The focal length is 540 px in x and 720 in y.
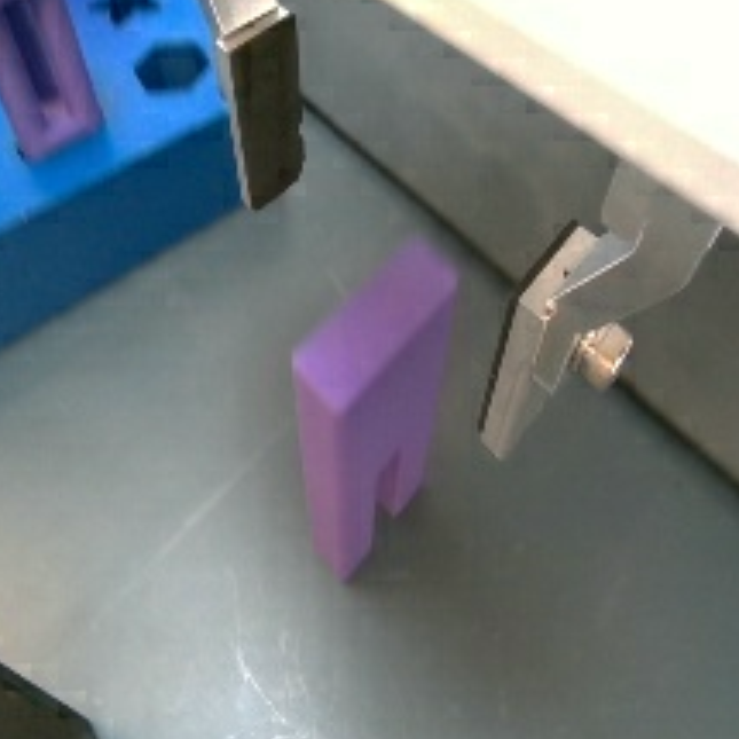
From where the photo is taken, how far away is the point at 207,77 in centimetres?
29.9

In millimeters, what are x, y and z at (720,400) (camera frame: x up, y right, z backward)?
(-11, 159, -246)

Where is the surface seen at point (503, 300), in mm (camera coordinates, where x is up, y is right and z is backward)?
(28, 73, -298)

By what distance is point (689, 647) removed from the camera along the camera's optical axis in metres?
0.217

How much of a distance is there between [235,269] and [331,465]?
0.167 meters

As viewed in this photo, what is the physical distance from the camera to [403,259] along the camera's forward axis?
16.9cm

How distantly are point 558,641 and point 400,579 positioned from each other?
6.6 centimetres

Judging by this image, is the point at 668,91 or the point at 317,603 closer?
the point at 668,91

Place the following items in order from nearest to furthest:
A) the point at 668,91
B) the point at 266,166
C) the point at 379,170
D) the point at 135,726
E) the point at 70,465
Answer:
1. the point at 668,91
2. the point at 266,166
3. the point at 135,726
4. the point at 70,465
5. the point at 379,170

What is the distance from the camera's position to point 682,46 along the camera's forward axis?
0.065 metres

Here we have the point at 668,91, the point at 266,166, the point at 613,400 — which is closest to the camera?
the point at 668,91

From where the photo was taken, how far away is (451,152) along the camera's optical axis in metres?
0.311

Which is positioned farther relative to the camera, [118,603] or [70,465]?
[70,465]

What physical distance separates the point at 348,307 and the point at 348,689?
11.6 centimetres

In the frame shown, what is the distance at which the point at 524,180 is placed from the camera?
290 millimetres

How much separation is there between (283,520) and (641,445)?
171mm

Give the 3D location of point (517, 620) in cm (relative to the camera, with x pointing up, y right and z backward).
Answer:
(-7.7, 6.0, -21.9)

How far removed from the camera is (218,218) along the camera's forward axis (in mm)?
318

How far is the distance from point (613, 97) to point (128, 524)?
22.6cm

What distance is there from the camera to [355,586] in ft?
0.734

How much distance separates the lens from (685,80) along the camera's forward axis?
66mm

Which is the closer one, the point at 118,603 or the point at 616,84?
the point at 616,84

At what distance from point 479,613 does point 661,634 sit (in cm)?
7.4
